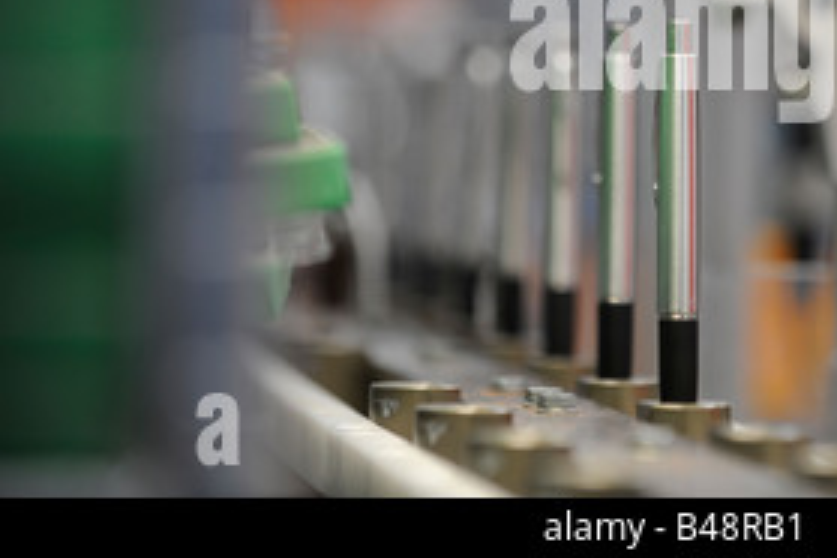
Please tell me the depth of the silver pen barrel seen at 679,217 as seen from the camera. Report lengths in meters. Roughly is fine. The silver pen barrel seen at 679,217 sits about 1.19 meters away.
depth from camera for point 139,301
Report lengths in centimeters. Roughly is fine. About 86 centimeters from the camera.
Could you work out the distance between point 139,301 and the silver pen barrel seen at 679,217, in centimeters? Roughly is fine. Roughly 34 centimeters.
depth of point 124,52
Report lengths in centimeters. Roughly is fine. Maybe 87 centimeters.
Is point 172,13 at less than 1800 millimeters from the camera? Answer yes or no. Yes.
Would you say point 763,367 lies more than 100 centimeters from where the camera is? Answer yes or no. Yes.
